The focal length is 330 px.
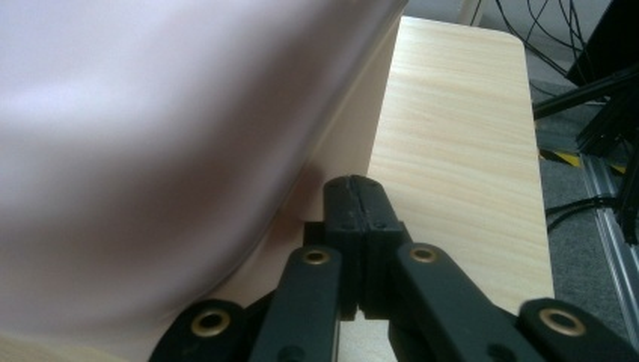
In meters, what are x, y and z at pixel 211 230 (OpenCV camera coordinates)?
(-0.024, 0.011, 0.073)

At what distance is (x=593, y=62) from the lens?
42.48 inches

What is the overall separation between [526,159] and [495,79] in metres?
0.10

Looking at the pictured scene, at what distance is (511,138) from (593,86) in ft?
3.48

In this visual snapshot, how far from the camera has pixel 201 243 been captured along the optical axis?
7.3cm

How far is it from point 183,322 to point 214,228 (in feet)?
0.07

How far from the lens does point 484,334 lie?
0.163ft

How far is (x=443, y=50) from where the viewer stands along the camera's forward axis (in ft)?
1.10

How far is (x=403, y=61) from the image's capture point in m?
0.32

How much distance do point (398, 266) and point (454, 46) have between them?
34.0 centimetres

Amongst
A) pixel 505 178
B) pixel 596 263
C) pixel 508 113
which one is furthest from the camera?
pixel 596 263

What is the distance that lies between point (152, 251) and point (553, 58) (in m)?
1.89

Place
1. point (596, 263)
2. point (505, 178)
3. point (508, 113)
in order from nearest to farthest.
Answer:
1. point (505, 178)
2. point (508, 113)
3. point (596, 263)

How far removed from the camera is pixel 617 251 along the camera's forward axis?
899 mm

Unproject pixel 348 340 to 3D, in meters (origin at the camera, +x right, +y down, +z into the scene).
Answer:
(0.015, 0.079, 0.163)

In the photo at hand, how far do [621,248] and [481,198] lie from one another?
1023mm

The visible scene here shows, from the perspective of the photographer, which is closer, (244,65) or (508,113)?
(244,65)

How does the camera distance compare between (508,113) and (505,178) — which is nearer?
(505,178)

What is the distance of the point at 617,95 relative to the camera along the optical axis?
992mm

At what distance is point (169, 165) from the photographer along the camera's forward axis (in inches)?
2.66

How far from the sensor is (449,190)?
0.724 ft

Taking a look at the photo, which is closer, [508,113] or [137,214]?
[137,214]

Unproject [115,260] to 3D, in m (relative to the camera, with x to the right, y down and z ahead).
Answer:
(-0.042, 0.016, 0.066)
